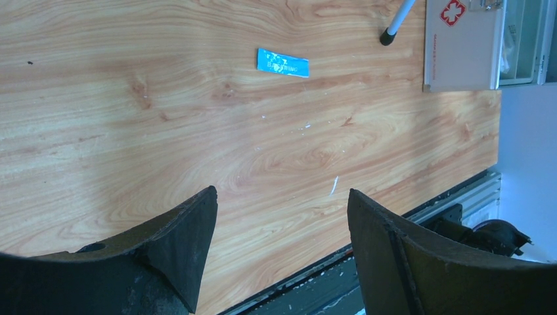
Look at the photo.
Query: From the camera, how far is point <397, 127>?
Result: 49.6 cm
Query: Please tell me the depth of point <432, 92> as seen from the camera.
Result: 53.4 cm
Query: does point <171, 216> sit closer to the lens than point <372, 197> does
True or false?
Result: true
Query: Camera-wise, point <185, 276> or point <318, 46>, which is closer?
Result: point <185, 276>
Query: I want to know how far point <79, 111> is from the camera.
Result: 25.6 cm
